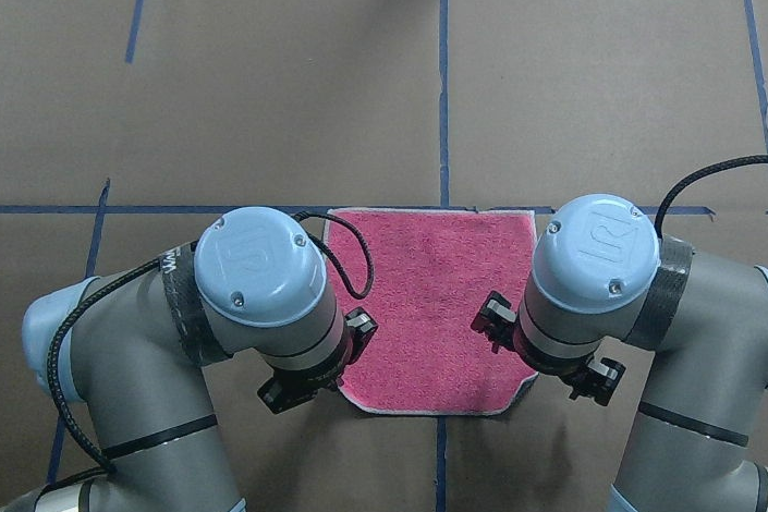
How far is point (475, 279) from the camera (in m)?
0.862
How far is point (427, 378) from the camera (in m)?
0.819
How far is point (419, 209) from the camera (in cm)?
89.3
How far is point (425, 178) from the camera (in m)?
0.911
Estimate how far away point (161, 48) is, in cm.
97.4
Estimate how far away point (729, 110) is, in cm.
94.4
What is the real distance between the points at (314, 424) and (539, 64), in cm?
53.0
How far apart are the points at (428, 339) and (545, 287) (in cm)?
34.2
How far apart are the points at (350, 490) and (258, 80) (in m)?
0.527
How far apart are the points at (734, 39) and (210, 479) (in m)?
0.845
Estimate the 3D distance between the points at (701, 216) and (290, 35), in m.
0.565
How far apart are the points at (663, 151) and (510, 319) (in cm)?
36.7
